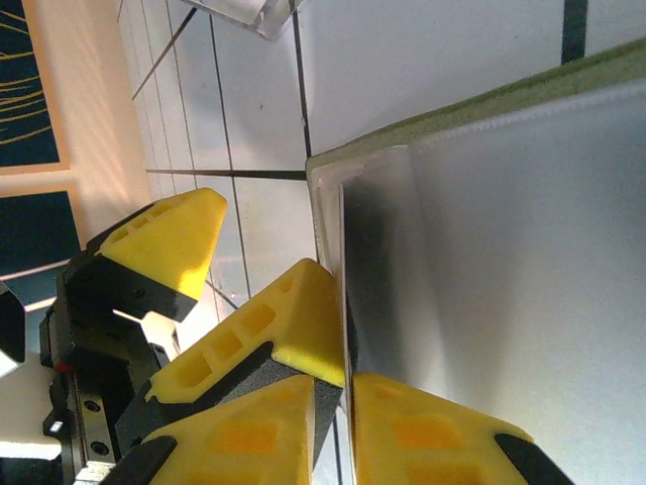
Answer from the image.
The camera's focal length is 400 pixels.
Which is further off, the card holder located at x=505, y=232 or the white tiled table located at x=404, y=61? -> the white tiled table
